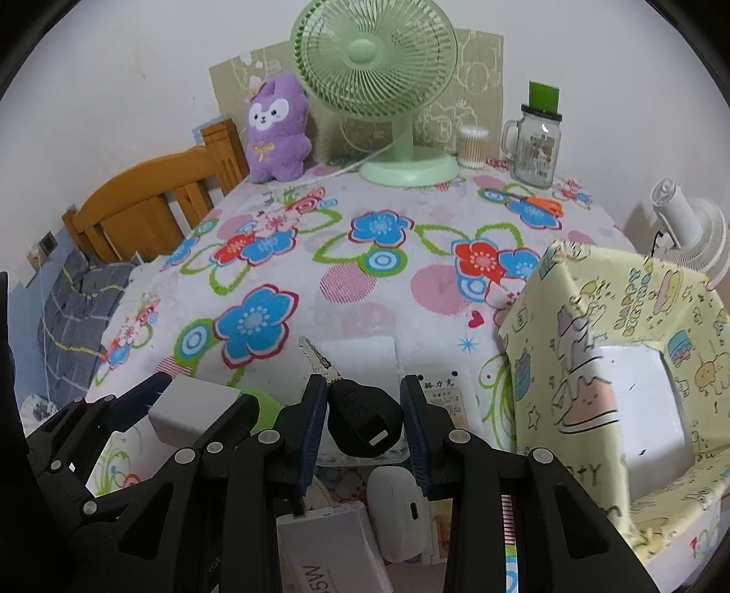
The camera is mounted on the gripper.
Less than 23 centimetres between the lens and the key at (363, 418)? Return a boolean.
True

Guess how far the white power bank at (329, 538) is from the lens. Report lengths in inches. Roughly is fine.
That's 4 inches.

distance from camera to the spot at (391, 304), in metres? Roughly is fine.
That's 0.24 metres.

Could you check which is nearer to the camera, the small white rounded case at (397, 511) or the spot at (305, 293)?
The small white rounded case at (397, 511) is nearer the lens.

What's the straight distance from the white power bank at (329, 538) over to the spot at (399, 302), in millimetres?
Best guess: 188 millimetres.

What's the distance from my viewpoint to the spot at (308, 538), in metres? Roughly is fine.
That's 0.10 metres.

